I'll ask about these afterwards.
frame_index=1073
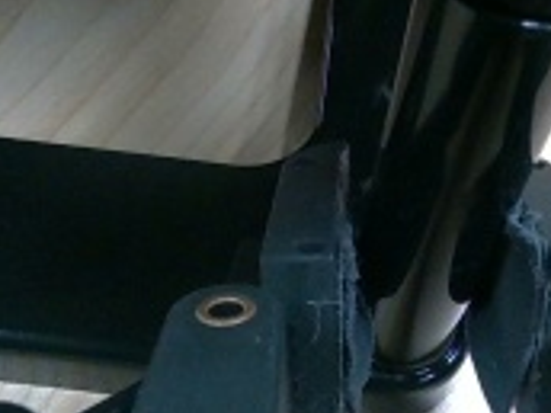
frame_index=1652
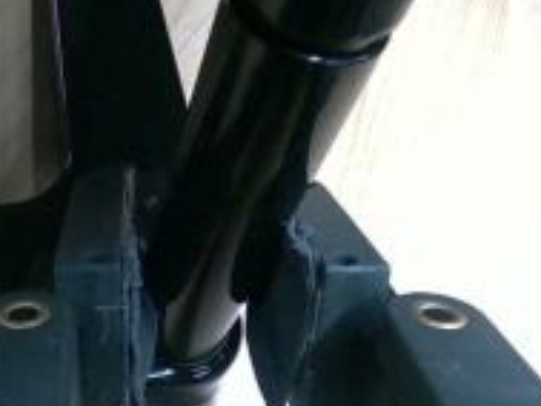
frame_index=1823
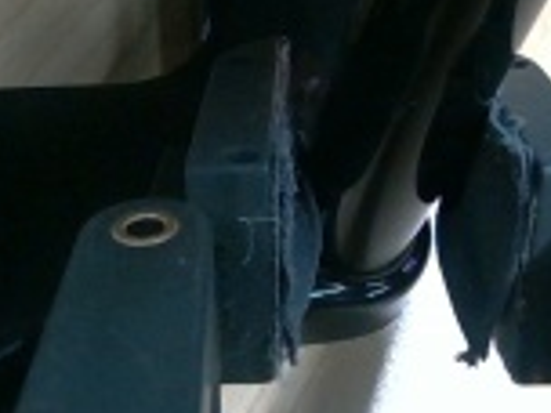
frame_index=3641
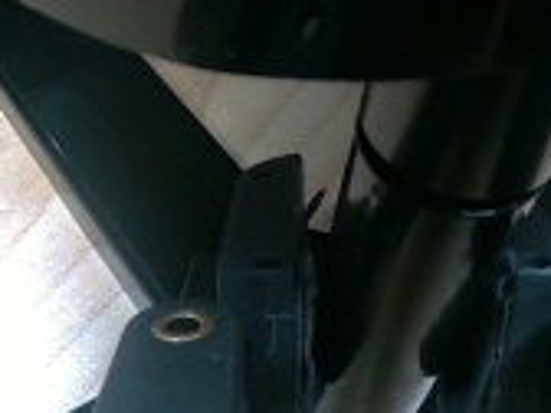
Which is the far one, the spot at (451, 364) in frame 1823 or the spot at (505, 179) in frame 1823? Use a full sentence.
Of the spot at (451, 364) in frame 1823 and the spot at (505, 179) in frame 1823, the one sitting further away is the spot at (451, 364) in frame 1823.
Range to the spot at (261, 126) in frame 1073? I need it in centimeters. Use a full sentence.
The spot at (261, 126) in frame 1073 is at a depth of 14.9 cm.
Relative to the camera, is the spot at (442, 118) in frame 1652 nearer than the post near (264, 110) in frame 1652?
no
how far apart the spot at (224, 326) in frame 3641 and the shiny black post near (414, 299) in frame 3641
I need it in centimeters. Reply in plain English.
Straight-line distance, the spot at (224, 326) in frame 3641 to the shiny black post near (414, 299) in frame 3641: 2.2 cm.
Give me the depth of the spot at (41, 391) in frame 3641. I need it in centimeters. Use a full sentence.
The spot at (41, 391) in frame 3641 is at a depth of 12.3 cm.
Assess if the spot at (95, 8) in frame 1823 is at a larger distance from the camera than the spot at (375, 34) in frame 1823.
yes
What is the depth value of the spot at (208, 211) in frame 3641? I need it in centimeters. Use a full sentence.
The spot at (208, 211) in frame 3641 is at a depth of 13.2 cm.
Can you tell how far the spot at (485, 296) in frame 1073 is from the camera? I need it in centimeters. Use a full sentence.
Looking through the camera, the spot at (485, 296) in frame 1073 is about 9.2 cm away.
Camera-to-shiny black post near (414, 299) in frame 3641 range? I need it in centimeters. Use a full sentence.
The distance between the camera and the shiny black post near (414, 299) in frame 3641 comes out to 8.0 cm.
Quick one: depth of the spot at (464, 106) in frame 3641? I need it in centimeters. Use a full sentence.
The spot at (464, 106) in frame 3641 has a depth from the camera of 6.2 cm.
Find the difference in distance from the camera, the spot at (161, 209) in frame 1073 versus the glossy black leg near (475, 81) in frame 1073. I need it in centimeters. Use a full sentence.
The extra depth of the spot at (161, 209) in frame 1073 over the glossy black leg near (475, 81) in frame 1073 is 5.7 cm.
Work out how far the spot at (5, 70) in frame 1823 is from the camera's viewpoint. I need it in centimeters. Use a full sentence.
The spot at (5, 70) in frame 1823 has a depth from the camera of 13.5 cm.
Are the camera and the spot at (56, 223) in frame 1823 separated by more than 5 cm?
yes
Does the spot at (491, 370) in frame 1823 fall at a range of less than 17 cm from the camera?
yes
